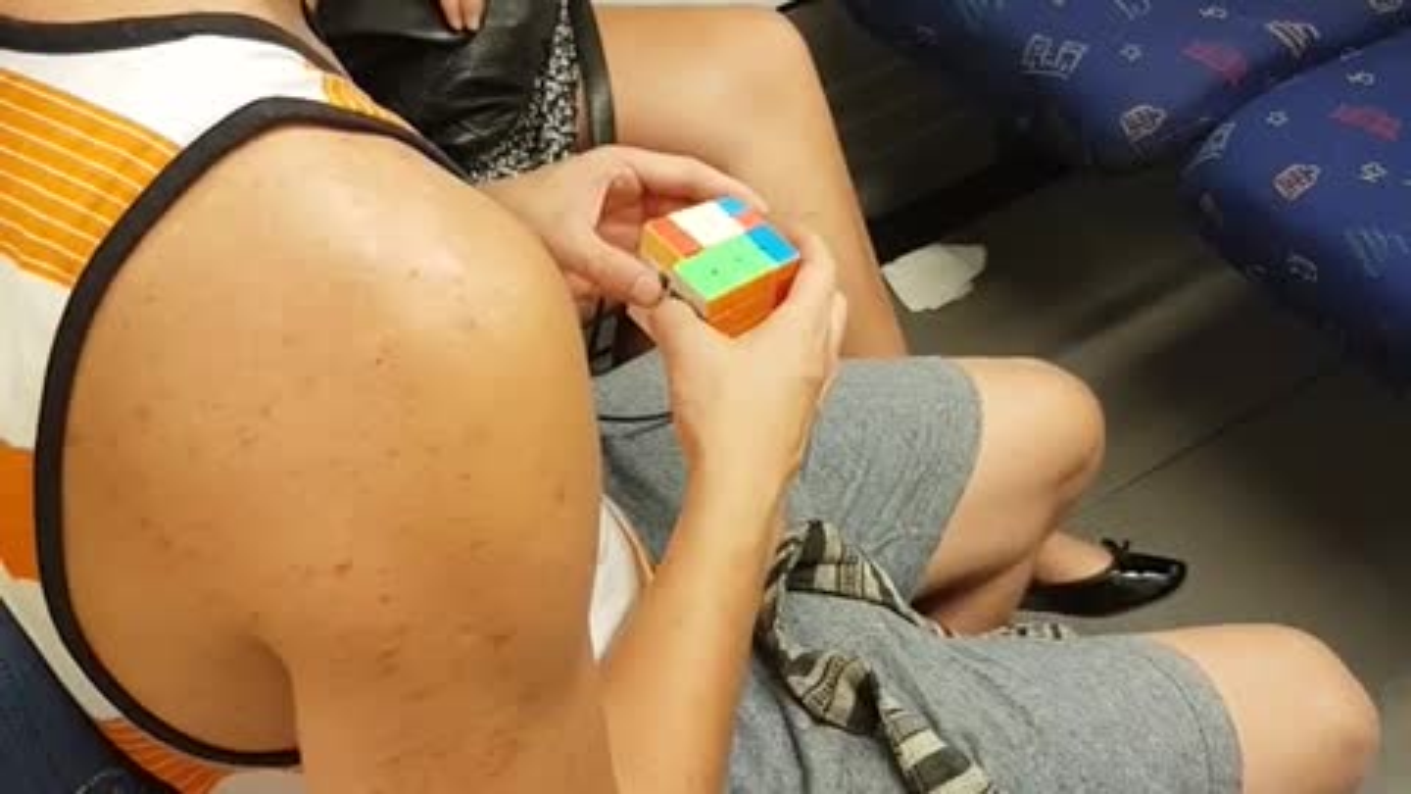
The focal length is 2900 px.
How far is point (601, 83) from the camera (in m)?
1.856
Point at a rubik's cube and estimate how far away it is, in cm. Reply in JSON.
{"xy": [724, 263], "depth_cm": 146.8}
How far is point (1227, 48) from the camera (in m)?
2.047
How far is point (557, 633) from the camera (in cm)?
113.7
